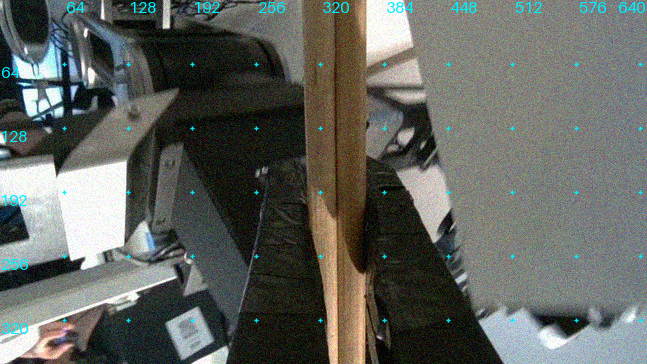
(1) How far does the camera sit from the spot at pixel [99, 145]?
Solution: 12.2 inches
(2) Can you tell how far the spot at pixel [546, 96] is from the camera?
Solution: 5.8 inches
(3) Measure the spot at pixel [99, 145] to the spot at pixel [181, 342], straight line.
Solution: 30.2 inches
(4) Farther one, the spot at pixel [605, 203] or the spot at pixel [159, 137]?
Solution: the spot at pixel [159, 137]
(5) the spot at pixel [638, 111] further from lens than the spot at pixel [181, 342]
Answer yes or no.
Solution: no
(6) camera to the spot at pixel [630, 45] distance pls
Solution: 5.2 inches
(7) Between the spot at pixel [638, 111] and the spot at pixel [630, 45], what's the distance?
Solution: 0.8 inches
